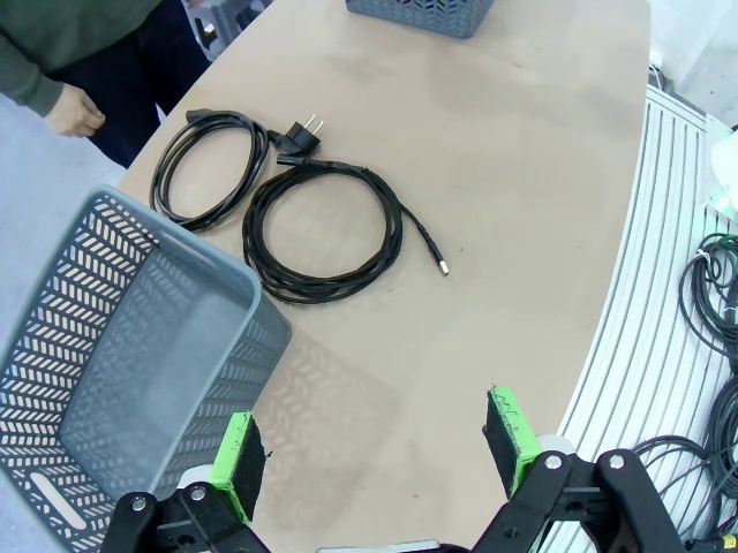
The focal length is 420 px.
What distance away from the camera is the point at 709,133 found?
582 millimetres

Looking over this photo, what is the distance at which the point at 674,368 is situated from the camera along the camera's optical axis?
49.2cm

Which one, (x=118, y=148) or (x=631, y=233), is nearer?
(x=631, y=233)

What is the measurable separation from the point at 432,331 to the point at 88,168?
1.860m

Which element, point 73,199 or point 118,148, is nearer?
point 118,148

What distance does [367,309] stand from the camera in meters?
0.405

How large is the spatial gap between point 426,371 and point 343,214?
7.21 inches

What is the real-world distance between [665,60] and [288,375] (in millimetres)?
1669

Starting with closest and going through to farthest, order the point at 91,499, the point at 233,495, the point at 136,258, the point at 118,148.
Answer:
the point at 233,495
the point at 91,499
the point at 136,258
the point at 118,148

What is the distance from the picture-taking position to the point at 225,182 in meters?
0.464

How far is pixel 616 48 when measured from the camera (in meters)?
0.489

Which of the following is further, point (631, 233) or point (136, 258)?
point (631, 233)

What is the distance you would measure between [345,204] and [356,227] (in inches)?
1.20

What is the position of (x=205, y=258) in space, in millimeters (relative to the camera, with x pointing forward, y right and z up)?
(335, -137, 20)

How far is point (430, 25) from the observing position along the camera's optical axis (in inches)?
19.87

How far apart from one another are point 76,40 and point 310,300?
2.121ft

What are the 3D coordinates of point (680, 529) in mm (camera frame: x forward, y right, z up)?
(418, 473, -374)

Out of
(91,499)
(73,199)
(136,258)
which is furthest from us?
(73,199)

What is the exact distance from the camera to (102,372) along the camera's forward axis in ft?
1.324

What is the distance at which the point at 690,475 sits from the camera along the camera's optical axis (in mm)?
439

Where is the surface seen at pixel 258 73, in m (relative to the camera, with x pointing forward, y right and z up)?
(0.515, -0.151, 0.289)

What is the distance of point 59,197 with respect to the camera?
5.025ft

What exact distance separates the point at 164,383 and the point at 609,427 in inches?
22.07
